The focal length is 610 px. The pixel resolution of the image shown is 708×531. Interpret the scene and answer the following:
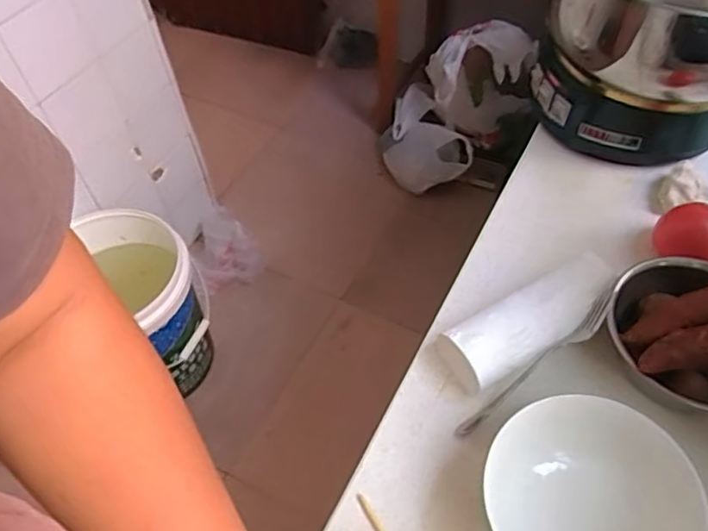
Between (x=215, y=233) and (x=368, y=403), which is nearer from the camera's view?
(x=368, y=403)

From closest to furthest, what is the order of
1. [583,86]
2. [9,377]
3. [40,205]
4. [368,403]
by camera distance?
[40,205], [9,377], [583,86], [368,403]

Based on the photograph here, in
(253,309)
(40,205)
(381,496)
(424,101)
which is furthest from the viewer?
(424,101)

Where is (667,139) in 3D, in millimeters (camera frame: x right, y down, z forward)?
(378, -152, 718)

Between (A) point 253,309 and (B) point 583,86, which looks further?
(A) point 253,309

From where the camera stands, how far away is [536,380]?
0.542 metres

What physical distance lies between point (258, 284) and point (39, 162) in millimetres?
1391

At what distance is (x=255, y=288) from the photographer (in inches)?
64.51

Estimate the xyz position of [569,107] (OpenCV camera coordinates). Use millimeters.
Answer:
(259, -190, 720)

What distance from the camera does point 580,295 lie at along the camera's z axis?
0.554m

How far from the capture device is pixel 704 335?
20.12 inches

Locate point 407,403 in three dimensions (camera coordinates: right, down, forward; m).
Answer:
(0.048, 0.125, 0.548)

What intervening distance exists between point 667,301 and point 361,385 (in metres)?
0.966

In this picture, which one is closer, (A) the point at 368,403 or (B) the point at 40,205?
(B) the point at 40,205

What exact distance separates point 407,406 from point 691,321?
26.4 centimetres

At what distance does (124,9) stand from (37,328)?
119.6cm

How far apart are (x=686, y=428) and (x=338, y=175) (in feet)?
5.320

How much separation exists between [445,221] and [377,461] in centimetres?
140.1

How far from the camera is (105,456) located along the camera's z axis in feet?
1.042

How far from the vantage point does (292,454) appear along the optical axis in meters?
1.427

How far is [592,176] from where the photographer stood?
2.417ft

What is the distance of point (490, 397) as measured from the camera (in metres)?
0.544

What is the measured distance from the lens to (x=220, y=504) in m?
0.345
